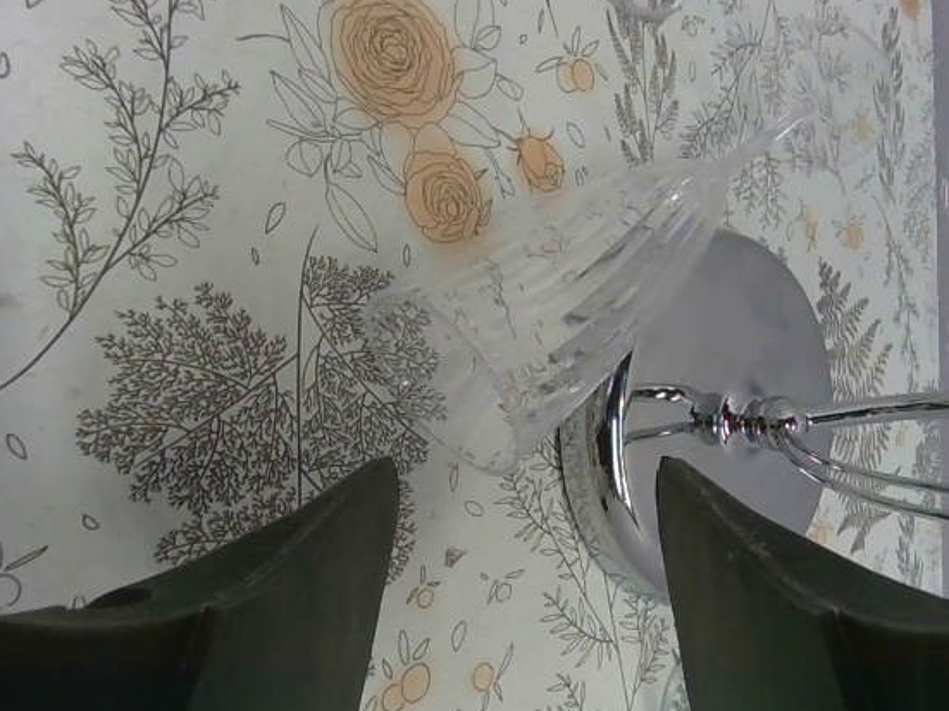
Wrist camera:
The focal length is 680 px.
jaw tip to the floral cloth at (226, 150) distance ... 10.5 cm
